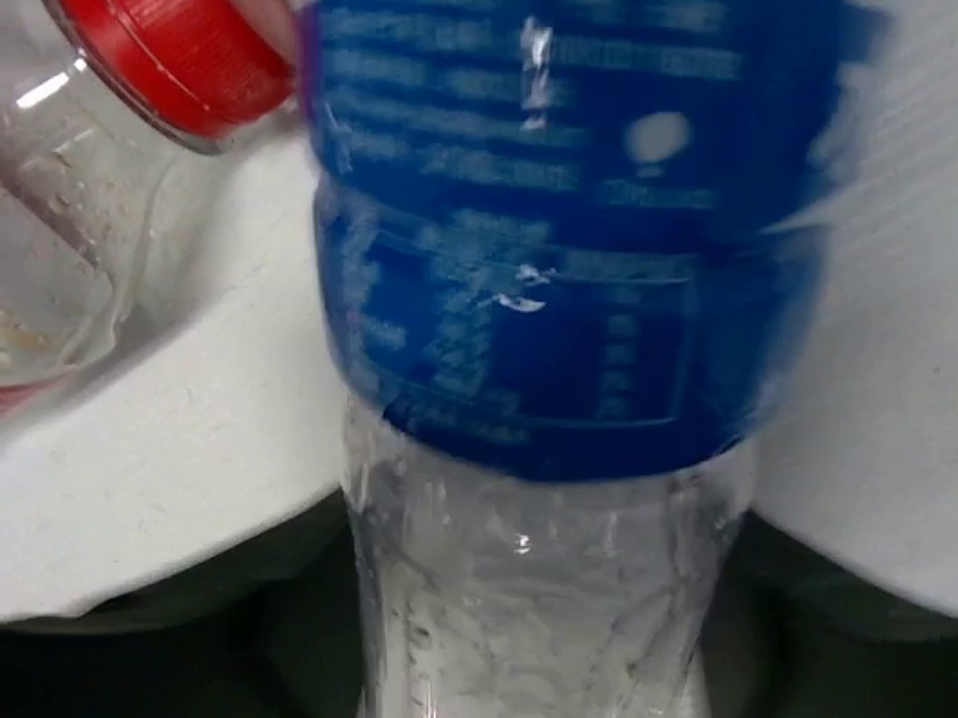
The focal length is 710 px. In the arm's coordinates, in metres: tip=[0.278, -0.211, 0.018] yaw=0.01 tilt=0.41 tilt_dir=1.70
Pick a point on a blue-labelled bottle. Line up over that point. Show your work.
Blue-labelled bottle: pixel (552, 570)
Spot straight below the gripper: (539, 475)
Offset right in the image ~ 0.006 m
Offset up in the image ~ 0.006 m (measured in the arm's xy plane; from this camera angle, the point appears below the landing spot)
Image right, in the arm's axes = (cos(yaw), sin(yaw)) = (cos(0.01), sin(0.01)) = (1.000, 0.010)
Image up, in the arm's axes = (-sin(yaw), cos(yaw)) = (-0.010, 1.000)
Move = offset right * image right + offset up * image up = 0.006 * (1.000, 0.010) + 0.006 * (-0.010, 1.000) = (0.006, 0.006) m
Target = tip + move = (0.278, -0.211) + (0.006, 0.006) = (0.284, -0.205) m
Length of the move = sqrt(0.006**2 + 0.006**2) = 0.008 m
Lined up before the move (within 0.02 m)? 0.008 < 0.02, so yes
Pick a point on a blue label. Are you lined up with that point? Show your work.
Blue label: pixel (528, 236)
Spot straight below the gripper: (539, 475)
Offset right in the image ~ 0.004 m
Offset up in the image ~ 0.060 m
Image right, in the arm's axes = (cos(yaw), sin(yaw)) = (cos(0.01), sin(0.01)) = (1.000, 0.010)
Image up, in the arm's axes = (-sin(yaw), cos(yaw)) = (-0.010, 1.000)
Move = offset right * image right + offset up * image up = 0.004 * (1.000, 0.010) + 0.060 * (-0.010, 1.000) = (0.003, 0.060) m
Target = tip + move = (0.278, -0.211) + (0.003, 0.060) = (0.281, -0.151) m
Length of the move = sqrt(0.003**2 + 0.060**2) = 0.060 m
Lined up (within 0.02 m)? 0.060 >= 0.02, so no
